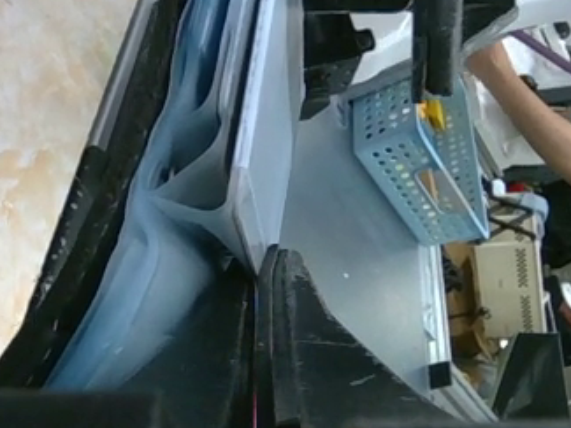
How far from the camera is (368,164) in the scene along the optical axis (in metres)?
0.864

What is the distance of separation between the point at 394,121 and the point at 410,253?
0.176 metres

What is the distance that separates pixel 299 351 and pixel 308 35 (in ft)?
1.208

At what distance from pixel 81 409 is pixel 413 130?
0.804 m

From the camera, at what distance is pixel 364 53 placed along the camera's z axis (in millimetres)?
444

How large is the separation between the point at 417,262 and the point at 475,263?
243.7cm

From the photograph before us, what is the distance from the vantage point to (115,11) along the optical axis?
52.4 cm

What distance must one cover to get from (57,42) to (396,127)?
46.1cm

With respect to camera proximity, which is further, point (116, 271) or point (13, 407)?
point (116, 271)

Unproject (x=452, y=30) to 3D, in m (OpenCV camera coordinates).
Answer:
(0.030, -0.033, 0.137)

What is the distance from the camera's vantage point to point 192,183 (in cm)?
10.4

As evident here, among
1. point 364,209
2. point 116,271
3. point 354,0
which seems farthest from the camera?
point 364,209

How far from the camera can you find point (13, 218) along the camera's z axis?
1.258 feet

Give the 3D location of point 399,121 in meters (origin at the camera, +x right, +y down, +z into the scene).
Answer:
(0.126, -0.102, 0.837)

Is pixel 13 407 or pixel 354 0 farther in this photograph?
pixel 354 0

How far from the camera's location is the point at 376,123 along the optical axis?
0.856 m

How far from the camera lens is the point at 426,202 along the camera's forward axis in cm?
89.9

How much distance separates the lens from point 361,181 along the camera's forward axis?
2.799 ft

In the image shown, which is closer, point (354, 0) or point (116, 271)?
point (116, 271)

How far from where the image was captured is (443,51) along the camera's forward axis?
0.448 ft

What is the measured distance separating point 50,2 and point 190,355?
42.1 cm

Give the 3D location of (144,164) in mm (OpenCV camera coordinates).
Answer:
(-19, -7, 104)

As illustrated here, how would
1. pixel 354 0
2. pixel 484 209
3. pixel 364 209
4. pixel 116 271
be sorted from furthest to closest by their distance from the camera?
pixel 484 209 > pixel 364 209 > pixel 354 0 > pixel 116 271
